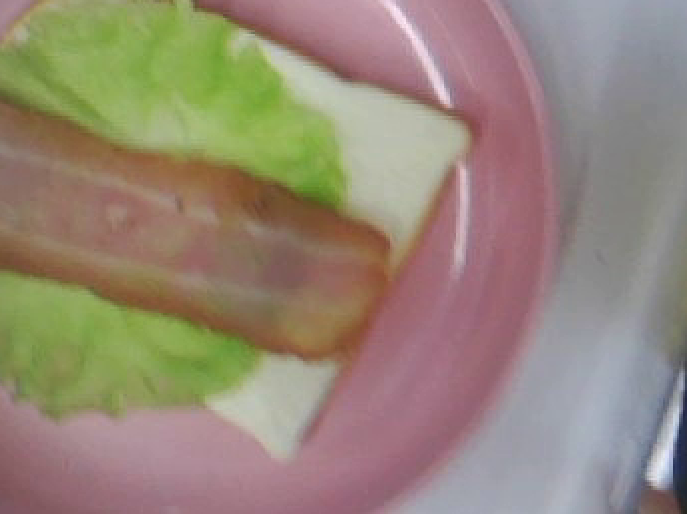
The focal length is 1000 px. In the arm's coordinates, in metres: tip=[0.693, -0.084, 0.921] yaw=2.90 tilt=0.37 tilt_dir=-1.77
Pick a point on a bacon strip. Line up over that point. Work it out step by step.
Bacon strip: pixel (147, 221)
Where the gripper would land: (283, 289)
Gap right in the image ≈ -0.036 m
Gap up in the image ≈ 0.017 m
Image right, in the arm's axes = (cos(yaw), sin(yaw)) = (cos(2.90), sin(2.90)) = (-0.971, 0.239)
Image up, in the arm's axes = (-sin(yaw), cos(yaw)) = (-0.239, -0.971)
Move = gap right · image right + gap up · image up = -0.036 · (-0.971, 0.239) + 0.017 · (-0.239, -0.971) = (0.031, -0.025) m
Goal = tip + move = (0.693, -0.084) + (0.031, -0.025) = (0.724, -0.109) m
Distance to move = √(0.031² + (-0.025)²) = 0.040 m
Already lined up (within 0.02 m)? 0.040 ≥ 0.02, so no
